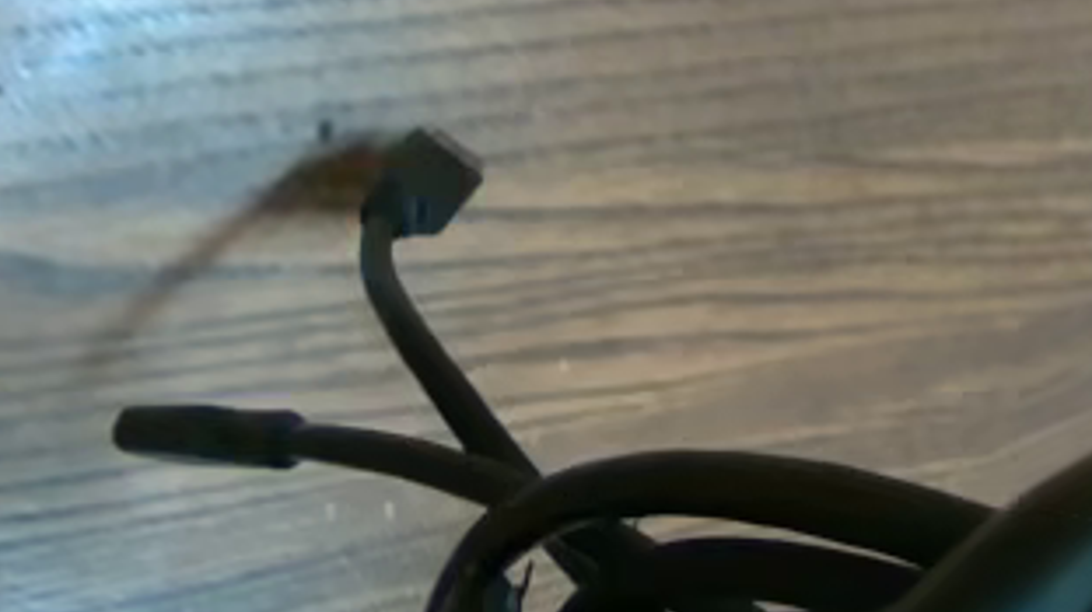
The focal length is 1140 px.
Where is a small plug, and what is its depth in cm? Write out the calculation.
Pixel: (435, 173)
Endpoints: (395, 235), (450, 137)
Span in the image = √((450 − 395)² + (235 − 137)²) = 112 px
Physical span ≈ 2.2 cm
Depth = focal length × physical span / span in the image = 1140 × 2.2 / 112 = 22.4 cm
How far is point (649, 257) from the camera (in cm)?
26.1
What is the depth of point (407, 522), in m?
0.236
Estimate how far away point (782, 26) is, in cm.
27.4
